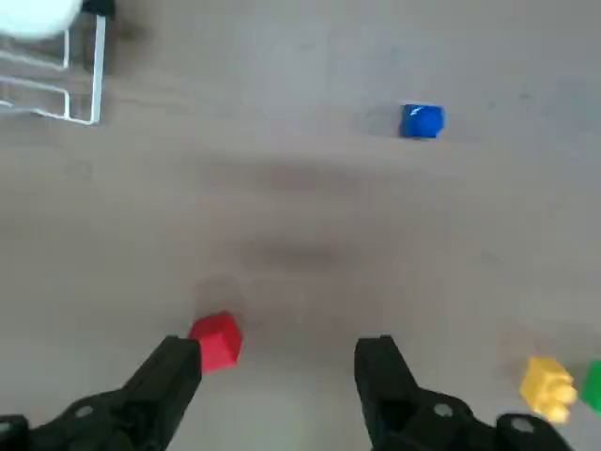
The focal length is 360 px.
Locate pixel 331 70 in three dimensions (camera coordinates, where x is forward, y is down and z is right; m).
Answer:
(0.384, -0.168, 0.030)

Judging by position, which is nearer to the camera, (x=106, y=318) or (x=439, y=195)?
(x=439, y=195)

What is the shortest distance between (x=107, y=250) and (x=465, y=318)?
1.524 feet

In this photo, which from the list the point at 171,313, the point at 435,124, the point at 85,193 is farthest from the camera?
the point at 171,313

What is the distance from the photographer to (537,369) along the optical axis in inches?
18.96

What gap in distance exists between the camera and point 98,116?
0.397m

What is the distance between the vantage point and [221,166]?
41.4 centimetres

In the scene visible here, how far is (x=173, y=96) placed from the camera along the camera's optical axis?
0.392 metres

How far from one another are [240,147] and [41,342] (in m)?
0.382

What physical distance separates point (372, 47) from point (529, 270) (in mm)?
331

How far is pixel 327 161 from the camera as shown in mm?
412

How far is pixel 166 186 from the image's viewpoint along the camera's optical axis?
421 mm

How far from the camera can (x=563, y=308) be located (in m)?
0.473

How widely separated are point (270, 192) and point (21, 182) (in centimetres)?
29.2

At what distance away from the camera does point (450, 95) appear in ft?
1.283

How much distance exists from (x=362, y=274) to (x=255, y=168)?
18.4 centimetres

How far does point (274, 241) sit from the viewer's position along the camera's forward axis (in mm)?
442

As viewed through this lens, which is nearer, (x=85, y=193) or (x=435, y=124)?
(x=435, y=124)

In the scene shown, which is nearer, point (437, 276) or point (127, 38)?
point (127, 38)

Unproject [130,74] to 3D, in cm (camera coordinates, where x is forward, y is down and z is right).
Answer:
(38.5, -16.5, -18.4)

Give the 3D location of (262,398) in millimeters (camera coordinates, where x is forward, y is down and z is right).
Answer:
(515, 241, -58)

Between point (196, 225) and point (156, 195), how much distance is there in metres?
0.058

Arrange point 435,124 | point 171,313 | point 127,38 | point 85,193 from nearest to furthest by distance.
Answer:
point 435,124 < point 127,38 < point 85,193 < point 171,313
